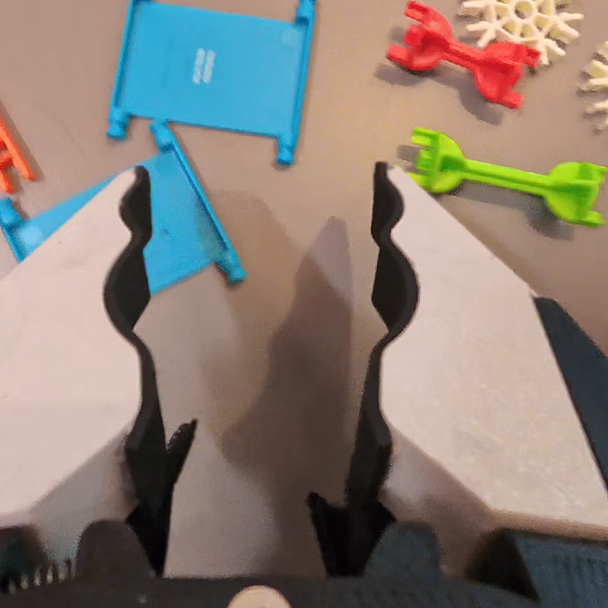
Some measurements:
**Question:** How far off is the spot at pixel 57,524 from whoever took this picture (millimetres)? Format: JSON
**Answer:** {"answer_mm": 65}

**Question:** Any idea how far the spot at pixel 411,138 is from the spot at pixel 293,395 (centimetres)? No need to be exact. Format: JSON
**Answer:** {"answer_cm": 9}

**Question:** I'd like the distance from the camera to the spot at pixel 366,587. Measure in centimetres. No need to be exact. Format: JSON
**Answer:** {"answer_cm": 6}

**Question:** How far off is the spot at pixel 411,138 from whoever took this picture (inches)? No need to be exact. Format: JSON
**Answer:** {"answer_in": 7}

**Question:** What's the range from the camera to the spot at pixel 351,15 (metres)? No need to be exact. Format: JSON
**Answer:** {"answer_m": 0.18}

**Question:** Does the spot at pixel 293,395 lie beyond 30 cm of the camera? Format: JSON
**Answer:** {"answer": false}

